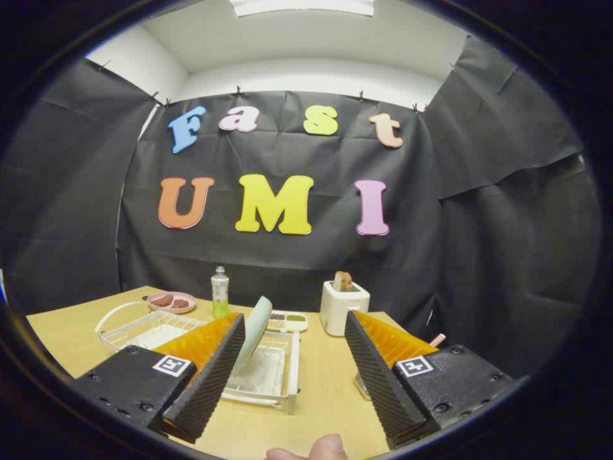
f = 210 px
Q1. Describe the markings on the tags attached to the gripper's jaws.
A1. Each jaw has a square black-and-white marker tag on it.

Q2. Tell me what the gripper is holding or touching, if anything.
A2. It doesn't appear to be holding anything

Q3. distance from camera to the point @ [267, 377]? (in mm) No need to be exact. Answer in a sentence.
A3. The camera is 302 mm from the point @ [267, 377].

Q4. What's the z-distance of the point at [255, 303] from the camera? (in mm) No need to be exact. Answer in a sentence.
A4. The point at [255, 303] sits about 853 mm away.

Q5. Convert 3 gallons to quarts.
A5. 12 quarts

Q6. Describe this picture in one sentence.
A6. A fisheye view from a gripper shows a light wooden table with a toaster, a bottle of green liquid and dishes, in front of black curtains with colorful letters reading "Fast UMI".

